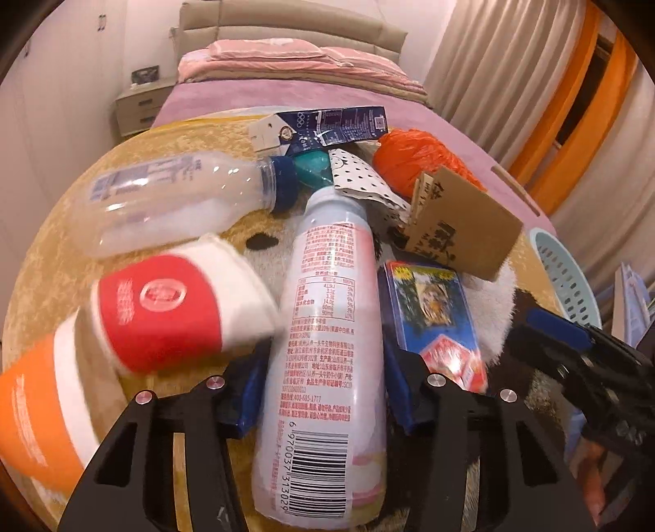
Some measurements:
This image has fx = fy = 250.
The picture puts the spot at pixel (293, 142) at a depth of 179 millimeters.
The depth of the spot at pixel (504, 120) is 1395 millimeters.
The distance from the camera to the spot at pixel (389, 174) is 204 millimeters.
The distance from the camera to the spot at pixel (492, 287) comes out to 191 millimeters.
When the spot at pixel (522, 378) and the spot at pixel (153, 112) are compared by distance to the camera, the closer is the spot at pixel (522, 378).
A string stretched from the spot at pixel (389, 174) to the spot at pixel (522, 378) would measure 209 millimeters.
